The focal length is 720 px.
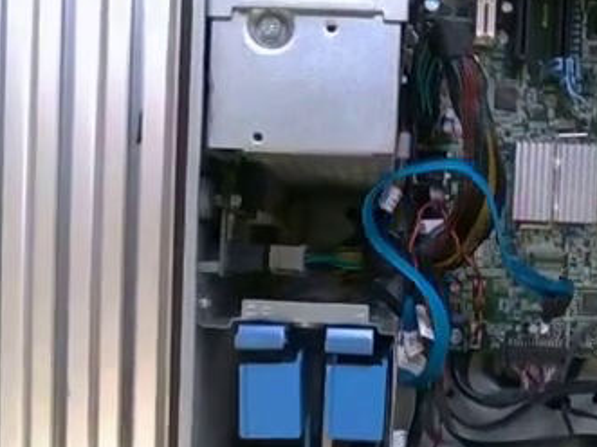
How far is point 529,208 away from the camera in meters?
0.37

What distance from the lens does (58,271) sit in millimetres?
412

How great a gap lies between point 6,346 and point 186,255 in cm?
22.0

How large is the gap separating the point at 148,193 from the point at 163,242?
0.03m

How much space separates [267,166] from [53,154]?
0.19 meters

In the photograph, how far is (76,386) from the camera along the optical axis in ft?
1.33

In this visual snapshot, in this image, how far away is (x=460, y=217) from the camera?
31.7 cm

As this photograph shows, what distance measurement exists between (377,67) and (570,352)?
0.21m

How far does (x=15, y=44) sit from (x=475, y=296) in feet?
0.95

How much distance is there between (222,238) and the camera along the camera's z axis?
0.855 feet

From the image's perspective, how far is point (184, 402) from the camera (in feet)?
0.77

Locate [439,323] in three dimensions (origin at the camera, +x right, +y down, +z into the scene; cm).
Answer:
(5.5, 3.9, 27.4)

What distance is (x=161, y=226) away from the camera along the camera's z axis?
410 millimetres

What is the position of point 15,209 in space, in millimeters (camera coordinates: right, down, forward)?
(-158, -7, 415)

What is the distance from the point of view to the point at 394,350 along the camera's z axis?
0.805 ft

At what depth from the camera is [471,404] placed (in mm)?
377

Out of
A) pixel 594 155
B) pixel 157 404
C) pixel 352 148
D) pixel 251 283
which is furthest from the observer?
pixel 157 404

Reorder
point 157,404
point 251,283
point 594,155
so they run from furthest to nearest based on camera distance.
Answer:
point 157,404 > point 594,155 > point 251,283

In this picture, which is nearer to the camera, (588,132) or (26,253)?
(588,132)

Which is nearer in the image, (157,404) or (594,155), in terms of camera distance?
(594,155)

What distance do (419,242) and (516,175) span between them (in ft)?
0.24

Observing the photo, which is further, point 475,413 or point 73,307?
point 73,307

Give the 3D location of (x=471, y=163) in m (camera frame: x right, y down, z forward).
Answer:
(0.076, -0.026, 0.311)
